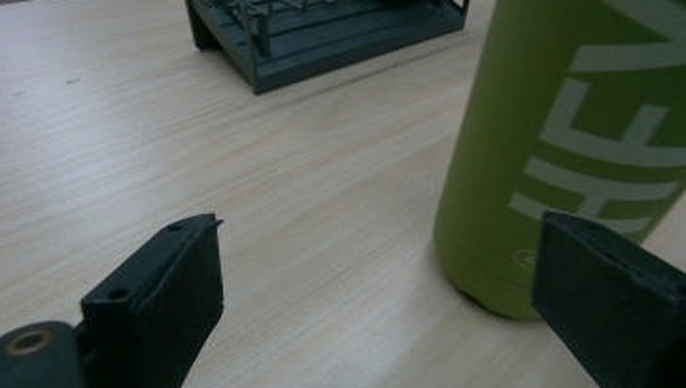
So how far away from us is the spot at pixel 456,42 in this picture? 37.2 cm
Say whether the green bottle at 598,127 sits closer to the lens than the spot at pixel 439,341 does. yes
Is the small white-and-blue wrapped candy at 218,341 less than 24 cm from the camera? I'd need a view that shows the small white-and-blue wrapped candy, and this one doesn't.
